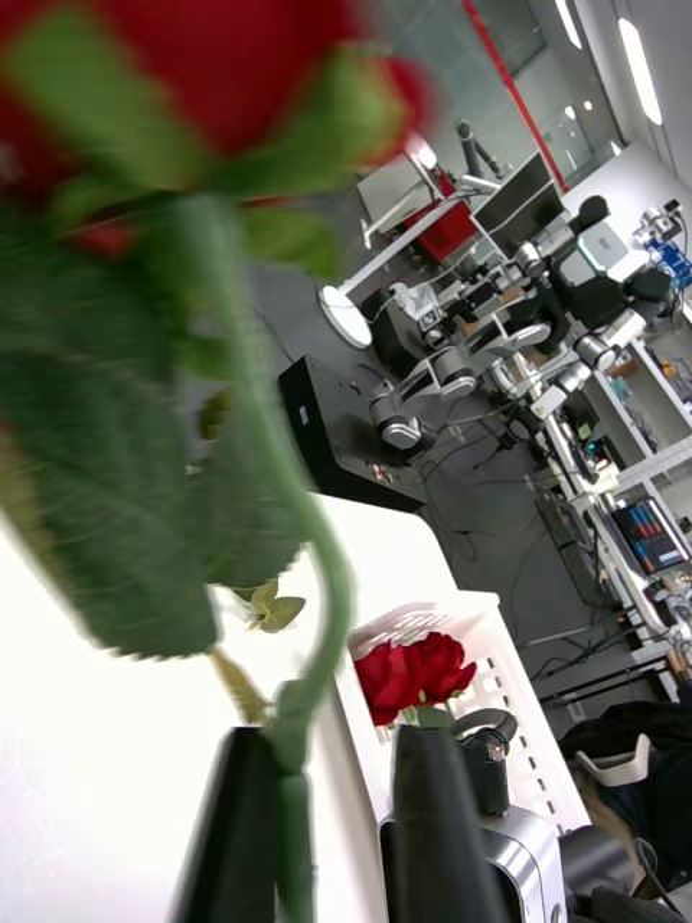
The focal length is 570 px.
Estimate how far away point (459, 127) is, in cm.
570.4
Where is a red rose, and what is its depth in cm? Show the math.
Position in the image: (388, 681)
Endpoints: (381, 643), (402, 708)
Size in pixels = sqrt((402 - 381)^2 + (708 - 643)^2) = 68 px
Actual size: about 6.7 cm
Depth = focal length * actual size / size in pixels = 570 * 6.7 / 68 = 56.2 cm
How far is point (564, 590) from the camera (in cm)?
423.8
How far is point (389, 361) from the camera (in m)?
3.748
